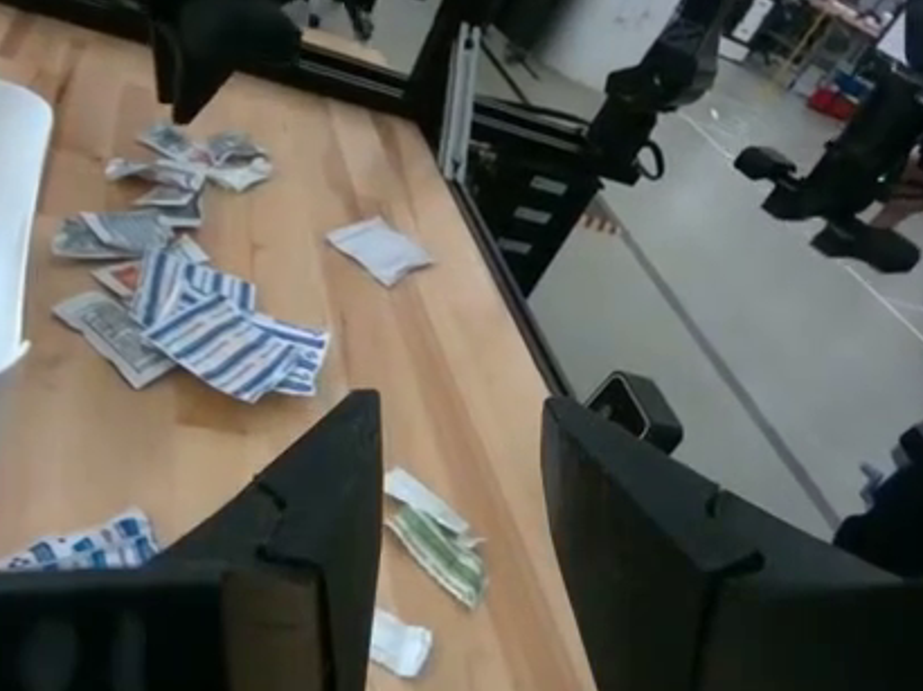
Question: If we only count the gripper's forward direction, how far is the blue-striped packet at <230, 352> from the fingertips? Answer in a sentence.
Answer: The forward offset of the blue-striped packet at <230, 352> from the gripper's fingertips along the gripper's pointing direction is 0.235 m.

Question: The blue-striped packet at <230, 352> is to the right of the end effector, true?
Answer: Nope.

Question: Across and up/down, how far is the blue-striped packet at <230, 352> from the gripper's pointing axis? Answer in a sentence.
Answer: The sideways and vertical offset from the gripper's axis to the blue-striped packet at <230, 352> is 0.097 m to the left and 0.093 m down.

